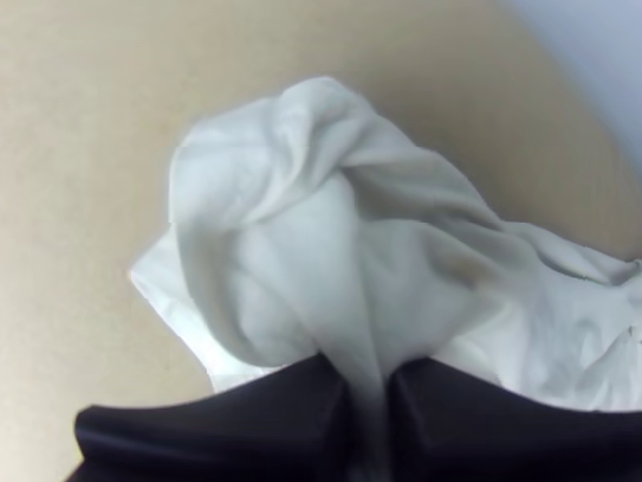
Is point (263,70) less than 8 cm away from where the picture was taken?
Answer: No
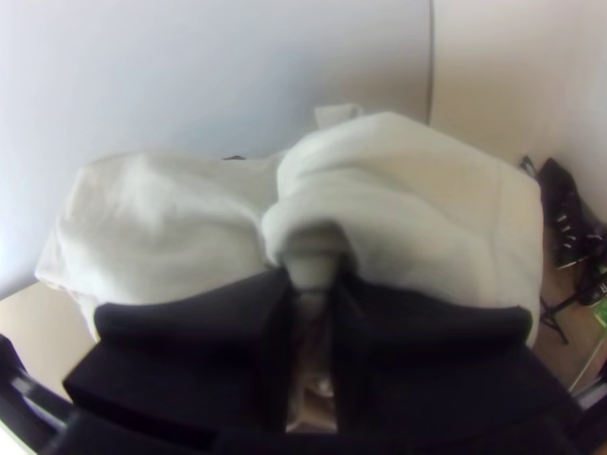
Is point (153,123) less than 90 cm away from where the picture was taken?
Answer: Yes
